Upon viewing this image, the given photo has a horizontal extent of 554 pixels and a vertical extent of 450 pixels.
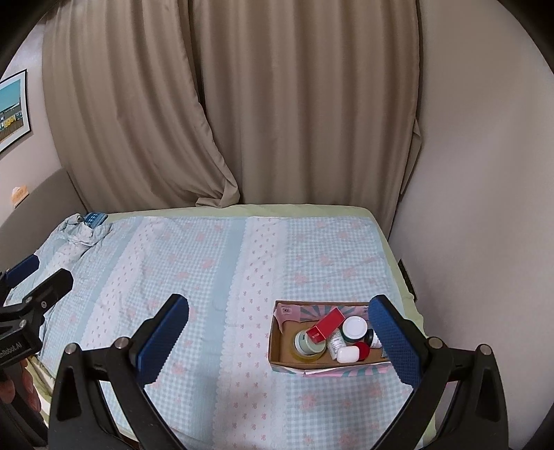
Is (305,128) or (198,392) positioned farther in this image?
(305,128)

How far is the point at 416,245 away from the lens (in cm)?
80.8

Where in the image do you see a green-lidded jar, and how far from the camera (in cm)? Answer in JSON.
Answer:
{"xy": [306, 343], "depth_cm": 46.4}

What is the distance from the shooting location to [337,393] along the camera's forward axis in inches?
16.18

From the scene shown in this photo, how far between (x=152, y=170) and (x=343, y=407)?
132.4cm

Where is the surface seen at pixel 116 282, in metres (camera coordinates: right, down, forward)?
(-0.681, 0.194, 0.695)

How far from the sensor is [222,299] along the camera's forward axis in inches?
25.95

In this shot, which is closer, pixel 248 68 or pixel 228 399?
pixel 228 399

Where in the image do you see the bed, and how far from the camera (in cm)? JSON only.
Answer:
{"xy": [215, 263], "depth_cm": 77.3}

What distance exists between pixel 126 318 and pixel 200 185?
28.51 inches

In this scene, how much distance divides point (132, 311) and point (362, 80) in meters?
1.236

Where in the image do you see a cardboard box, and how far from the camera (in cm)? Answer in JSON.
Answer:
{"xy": [277, 346], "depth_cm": 49.6}

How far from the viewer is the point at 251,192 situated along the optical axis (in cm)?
104.6

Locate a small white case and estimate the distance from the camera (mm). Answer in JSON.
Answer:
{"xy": [348, 354], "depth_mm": 447}

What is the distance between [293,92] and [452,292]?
0.953 meters

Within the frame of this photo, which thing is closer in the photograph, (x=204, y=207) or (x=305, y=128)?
(x=305, y=128)

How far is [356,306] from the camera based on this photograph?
0.517 metres

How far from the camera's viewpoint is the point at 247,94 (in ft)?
2.314

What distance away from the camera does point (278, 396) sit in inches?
16.68

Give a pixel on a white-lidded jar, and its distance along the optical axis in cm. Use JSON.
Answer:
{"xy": [354, 328], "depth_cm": 50.3}

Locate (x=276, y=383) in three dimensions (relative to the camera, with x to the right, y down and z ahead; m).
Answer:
(-0.003, 0.378, 0.452)

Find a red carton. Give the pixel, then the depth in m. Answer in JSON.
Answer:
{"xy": [327, 327], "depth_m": 0.474}

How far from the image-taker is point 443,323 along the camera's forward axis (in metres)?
0.554
